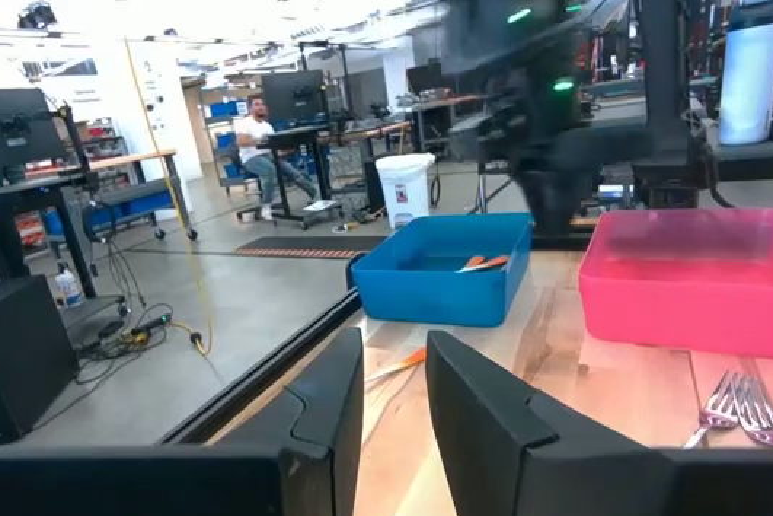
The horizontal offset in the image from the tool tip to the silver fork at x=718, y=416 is 25.3 cm right.
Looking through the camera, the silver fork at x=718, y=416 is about 33.6 cm away.
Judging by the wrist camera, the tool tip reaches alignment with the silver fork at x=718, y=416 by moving down.
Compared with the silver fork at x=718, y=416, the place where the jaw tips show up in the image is higher.
